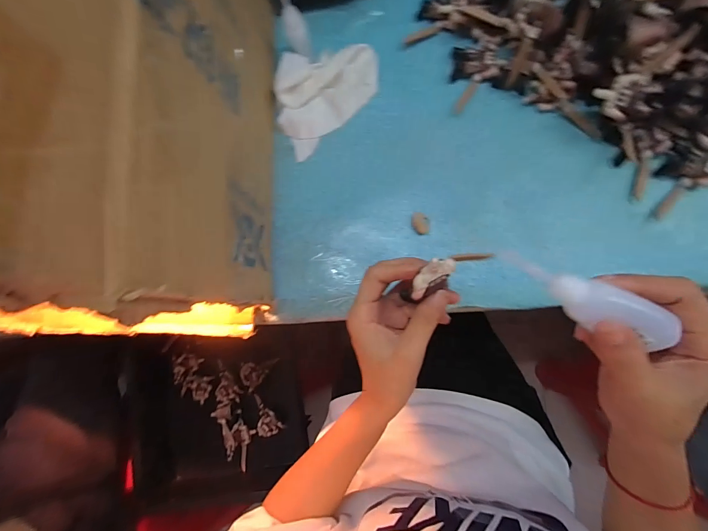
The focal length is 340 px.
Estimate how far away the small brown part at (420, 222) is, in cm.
36.5
